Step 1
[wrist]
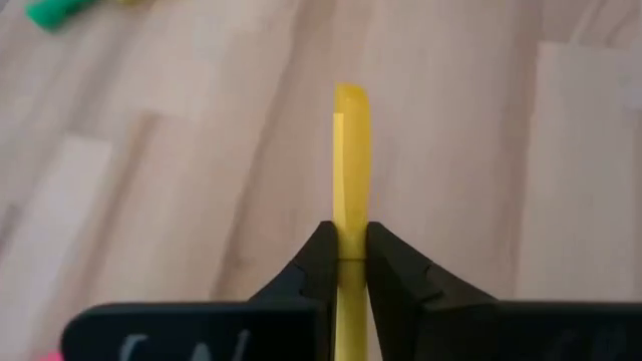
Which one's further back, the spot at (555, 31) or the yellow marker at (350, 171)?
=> spot at (555, 31)
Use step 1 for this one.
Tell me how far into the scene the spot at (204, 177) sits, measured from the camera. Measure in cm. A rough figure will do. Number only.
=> 19
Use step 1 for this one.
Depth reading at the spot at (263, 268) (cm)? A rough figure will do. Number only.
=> 17
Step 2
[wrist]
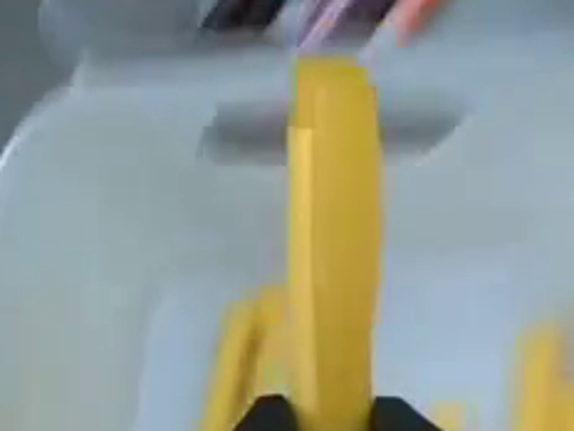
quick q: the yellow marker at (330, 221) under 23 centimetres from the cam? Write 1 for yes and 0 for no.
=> 1
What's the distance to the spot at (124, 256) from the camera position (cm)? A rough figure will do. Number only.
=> 20
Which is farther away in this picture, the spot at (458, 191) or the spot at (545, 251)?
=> spot at (545, 251)
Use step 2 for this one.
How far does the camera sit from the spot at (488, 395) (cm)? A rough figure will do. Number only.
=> 20
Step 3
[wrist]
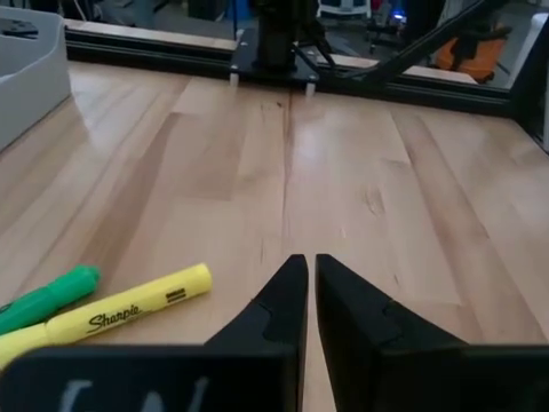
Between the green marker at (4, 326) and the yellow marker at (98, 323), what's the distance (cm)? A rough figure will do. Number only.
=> 5
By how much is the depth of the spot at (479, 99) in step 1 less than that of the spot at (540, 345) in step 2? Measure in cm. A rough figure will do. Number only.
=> 3
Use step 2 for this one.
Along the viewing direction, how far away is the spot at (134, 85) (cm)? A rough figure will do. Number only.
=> 17
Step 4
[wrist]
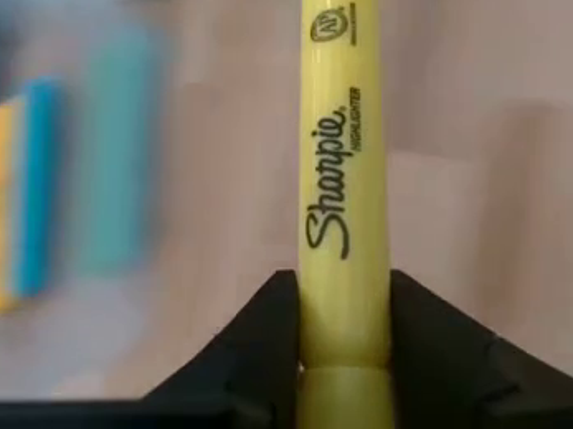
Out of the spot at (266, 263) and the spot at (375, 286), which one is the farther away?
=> spot at (266, 263)
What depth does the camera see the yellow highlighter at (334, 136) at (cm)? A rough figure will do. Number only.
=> 10
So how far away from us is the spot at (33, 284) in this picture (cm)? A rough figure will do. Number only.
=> 30
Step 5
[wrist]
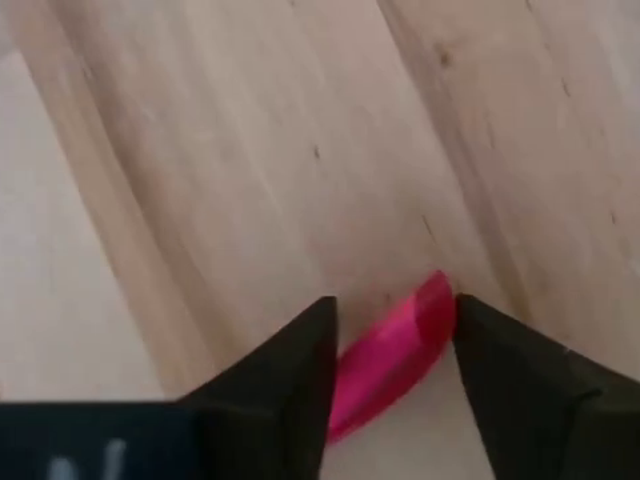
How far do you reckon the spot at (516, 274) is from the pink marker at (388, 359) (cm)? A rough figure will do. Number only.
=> 4
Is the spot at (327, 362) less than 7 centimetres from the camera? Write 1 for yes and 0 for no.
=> 0
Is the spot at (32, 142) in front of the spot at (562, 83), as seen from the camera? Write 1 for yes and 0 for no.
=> 0
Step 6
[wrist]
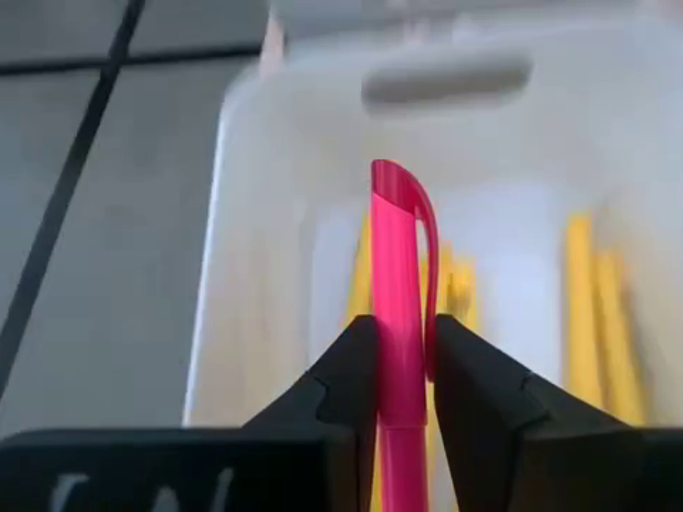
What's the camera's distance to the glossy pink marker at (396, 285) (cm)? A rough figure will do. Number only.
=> 10
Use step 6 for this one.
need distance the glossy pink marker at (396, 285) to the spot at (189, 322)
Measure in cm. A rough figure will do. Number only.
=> 102
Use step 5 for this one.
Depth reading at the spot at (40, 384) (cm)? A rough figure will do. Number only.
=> 12
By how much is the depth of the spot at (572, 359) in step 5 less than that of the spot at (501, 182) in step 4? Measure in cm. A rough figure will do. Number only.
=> 14
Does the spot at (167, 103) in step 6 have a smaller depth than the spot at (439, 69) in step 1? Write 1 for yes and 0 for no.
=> 0
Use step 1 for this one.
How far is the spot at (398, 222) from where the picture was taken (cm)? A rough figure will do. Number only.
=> 16
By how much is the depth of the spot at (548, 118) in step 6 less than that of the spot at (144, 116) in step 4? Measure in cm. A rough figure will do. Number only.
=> 11
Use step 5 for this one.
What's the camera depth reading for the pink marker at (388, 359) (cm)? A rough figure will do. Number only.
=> 10
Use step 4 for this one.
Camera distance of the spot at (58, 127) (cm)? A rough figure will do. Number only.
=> 30
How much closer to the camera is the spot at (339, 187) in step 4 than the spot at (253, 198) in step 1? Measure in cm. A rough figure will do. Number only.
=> 8
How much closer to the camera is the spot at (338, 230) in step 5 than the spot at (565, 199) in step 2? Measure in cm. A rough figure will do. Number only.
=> 6
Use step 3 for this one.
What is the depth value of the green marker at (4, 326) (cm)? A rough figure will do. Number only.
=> 20
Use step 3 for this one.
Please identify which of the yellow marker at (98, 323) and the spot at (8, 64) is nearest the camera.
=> yellow marker at (98, 323)
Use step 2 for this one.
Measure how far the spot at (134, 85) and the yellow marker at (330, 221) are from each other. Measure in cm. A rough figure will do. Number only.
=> 8
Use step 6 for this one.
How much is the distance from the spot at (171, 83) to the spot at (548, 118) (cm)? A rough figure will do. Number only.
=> 143
